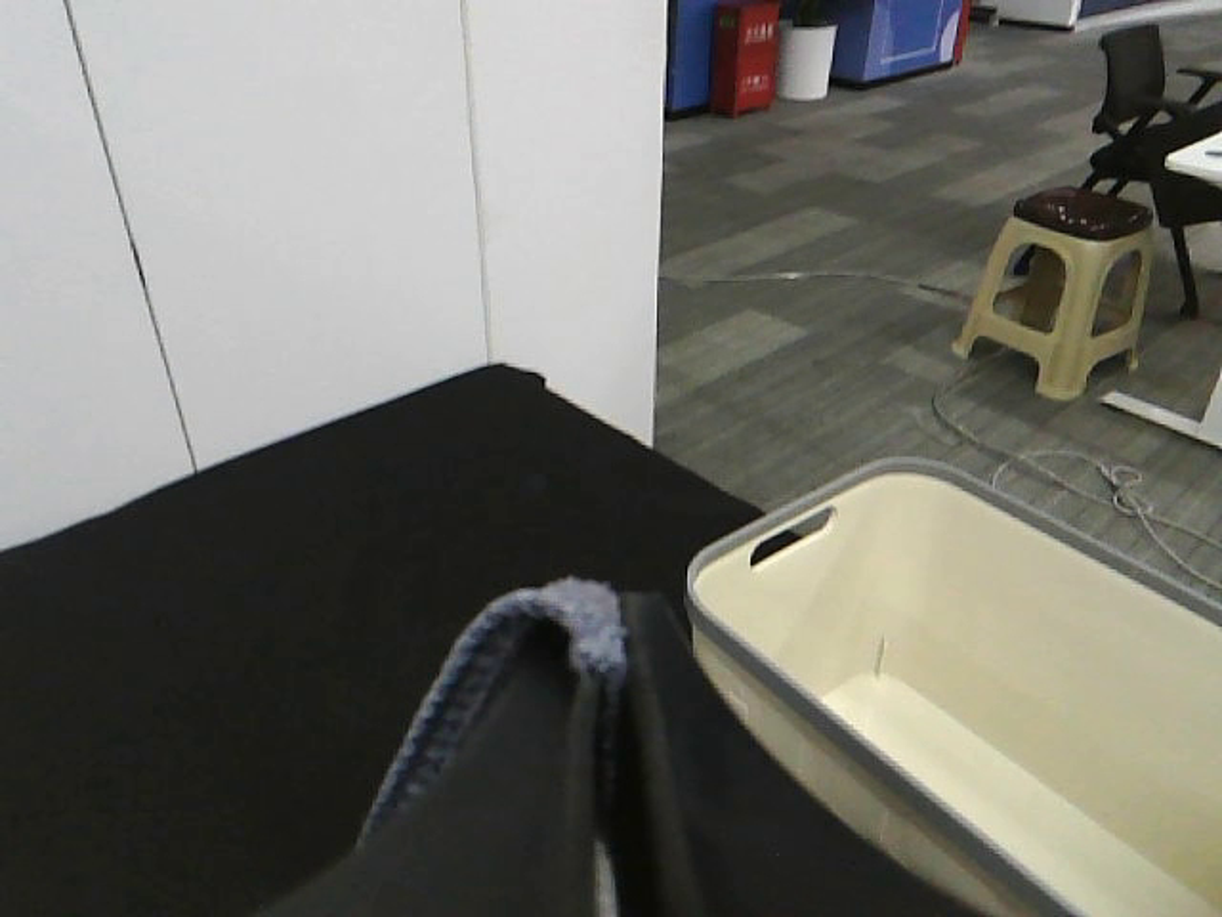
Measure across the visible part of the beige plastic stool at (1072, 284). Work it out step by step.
True span ≈ 52.1 cm
Opposite edges: (1037, 373), (1109, 195)
Span in the image = √((1109 - 1037)² + (373 - 195)²) = 192 px
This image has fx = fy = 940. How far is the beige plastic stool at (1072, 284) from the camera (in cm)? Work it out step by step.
Depth = focal length · true span / span in the image = 940 · 52.1 / 192 = 255.1 cm
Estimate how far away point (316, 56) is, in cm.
96.9
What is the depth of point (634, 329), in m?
1.54
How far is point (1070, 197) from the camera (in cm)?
259.2
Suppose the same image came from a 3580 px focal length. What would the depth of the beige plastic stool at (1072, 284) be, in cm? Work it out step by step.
Depth = focal length · true span / span in the image = 3580 · 52.1 / 192 = 971.4 cm
